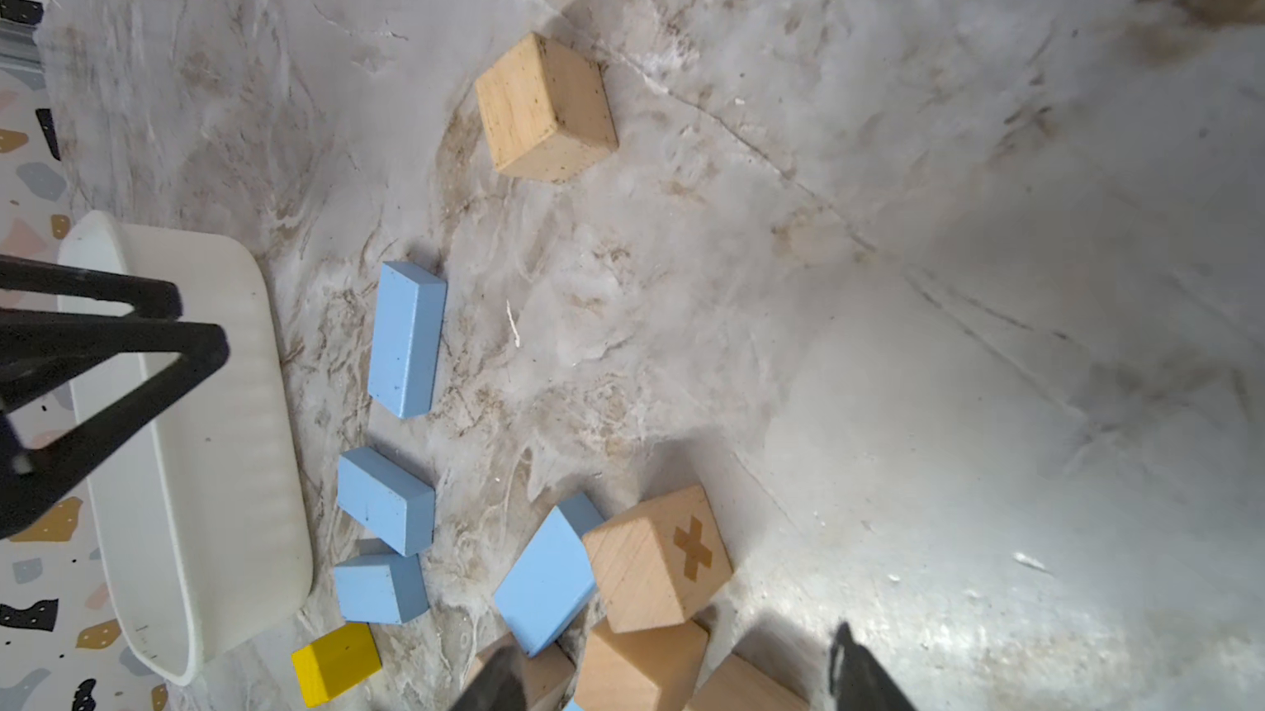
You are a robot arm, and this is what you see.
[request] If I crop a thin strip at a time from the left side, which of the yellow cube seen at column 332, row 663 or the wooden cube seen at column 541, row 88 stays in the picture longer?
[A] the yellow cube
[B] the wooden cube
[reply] B
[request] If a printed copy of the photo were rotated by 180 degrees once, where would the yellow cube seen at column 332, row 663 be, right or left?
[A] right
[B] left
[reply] A
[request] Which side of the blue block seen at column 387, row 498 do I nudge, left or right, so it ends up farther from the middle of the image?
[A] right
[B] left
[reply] A
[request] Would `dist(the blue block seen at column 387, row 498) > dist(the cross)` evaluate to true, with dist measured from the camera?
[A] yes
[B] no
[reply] A
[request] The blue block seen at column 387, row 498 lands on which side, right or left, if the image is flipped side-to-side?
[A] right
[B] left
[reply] A
